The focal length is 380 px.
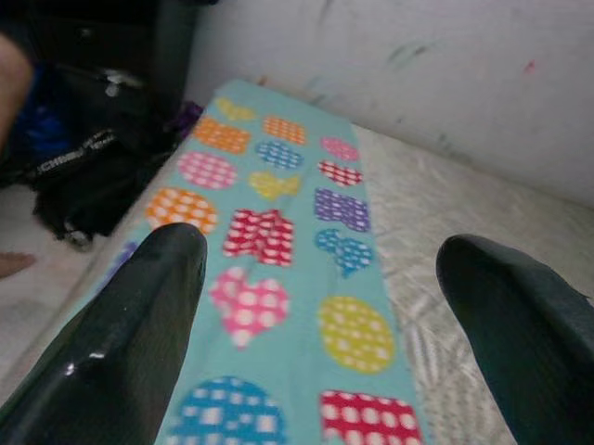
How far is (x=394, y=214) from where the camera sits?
3.099 ft

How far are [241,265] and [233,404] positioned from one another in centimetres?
22.8

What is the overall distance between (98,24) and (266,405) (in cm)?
96.8

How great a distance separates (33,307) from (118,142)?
1.557 feet

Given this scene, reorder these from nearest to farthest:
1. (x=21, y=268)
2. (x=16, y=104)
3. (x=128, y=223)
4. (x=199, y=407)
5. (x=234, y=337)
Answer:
(x=199, y=407), (x=234, y=337), (x=128, y=223), (x=16, y=104), (x=21, y=268)

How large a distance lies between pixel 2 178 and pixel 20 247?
0.270 m

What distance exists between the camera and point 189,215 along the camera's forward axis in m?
0.663

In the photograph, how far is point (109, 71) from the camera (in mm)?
1003

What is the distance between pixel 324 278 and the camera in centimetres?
65.3

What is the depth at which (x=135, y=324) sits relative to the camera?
6.2 cm

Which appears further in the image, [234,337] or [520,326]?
[234,337]

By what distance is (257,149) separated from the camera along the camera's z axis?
95.2cm

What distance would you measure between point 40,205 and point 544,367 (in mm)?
1217

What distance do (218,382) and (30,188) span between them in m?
1.044

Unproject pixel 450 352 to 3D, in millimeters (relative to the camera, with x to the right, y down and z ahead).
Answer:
(248, 218, 624)

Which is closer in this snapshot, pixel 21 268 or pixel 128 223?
pixel 128 223

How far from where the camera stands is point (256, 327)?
525 mm

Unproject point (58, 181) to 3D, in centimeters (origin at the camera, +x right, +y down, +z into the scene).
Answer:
(-67.8, -11.3, 104.8)

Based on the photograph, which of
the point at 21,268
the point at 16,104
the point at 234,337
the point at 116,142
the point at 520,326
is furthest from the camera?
the point at 116,142

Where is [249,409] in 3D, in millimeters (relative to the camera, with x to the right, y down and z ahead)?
(-59, 215, 430)

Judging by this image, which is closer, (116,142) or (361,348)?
(361,348)

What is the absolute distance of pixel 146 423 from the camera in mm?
69

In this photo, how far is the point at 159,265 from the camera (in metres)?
0.075
